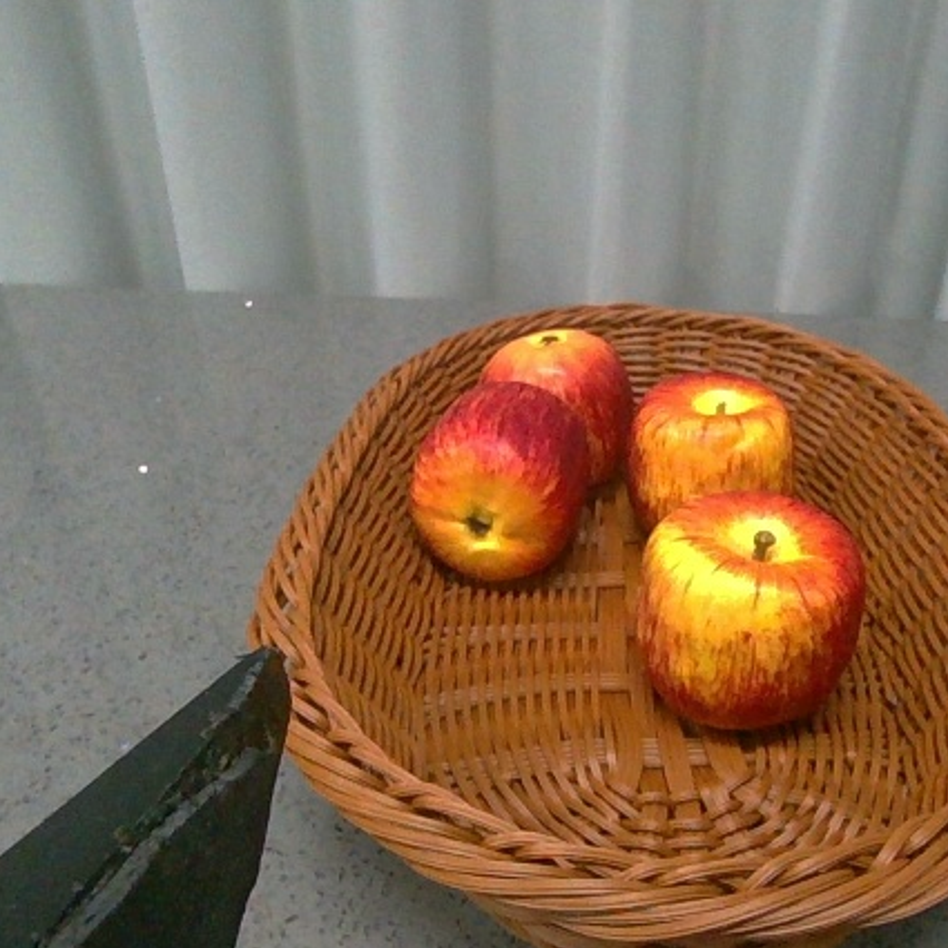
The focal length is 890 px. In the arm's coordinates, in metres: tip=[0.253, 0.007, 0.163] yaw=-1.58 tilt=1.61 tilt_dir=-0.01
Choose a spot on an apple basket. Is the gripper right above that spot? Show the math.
Apple basket: at (480, 723)
Spot straight below the gripper: below the picture
Gap right in the picture ≈ -0.032 m
Gap up in the picture ≈ 0.132 m
Picture right, in the arm's axes = (cos(yaw), sin(yaw)) = (cos(-1.58), sin(-1.58)) = (-0.009, -1.000)
Picture up, in the arm's axes = (-sin(yaw), cos(yaw)) = (1.000, -0.009)
Move = gap right * picture right + gap up * picture up = -0.032 * (-0.009, -1.000) + 0.132 * (1.000, -0.009) = (0.132, 0.031) m
Target = tip + move = (0.253, 0.007) + (0.132, 0.031) = (0.385, 0.038) m
Distance to move = sqrt(0.132^2 + 0.031^2) = 0.136 m
Lined up (within 0.02 m)? 0.136 >= 0.02, so no
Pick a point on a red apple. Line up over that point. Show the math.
Red apple: at (708, 429)
Spot straight below the gripper: below the picture
Gap right in the picture ≈ 0.046 m
Gap up in the picture ≈ 0.222 m
Picture right, in the arm's axes = (cos(yaw), sin(yaw)) = (cos(-1.58), sin(-1.58)) = (-0.009, -1.000)
Picture up, in the arm's axes = (-sin(yaw), cos(yaw)) = (1.000, -0.009)
Move = gap right * picture right + gap up * picture up = 0.046 * (-0.009, -1.000) + 0.222 * (1.000, -0.009) = (0.222, -0.048) m
Target = tip + move = (0.253, 0.007) + (0.222, -0.048) = (0.475, -0.041) m
Distance to move = sqrt(0.222^2 + (-0.048)^2) = 0.227 m
Lined up before moving (within 0.02 m)? 0.227 >= 0.02, so no
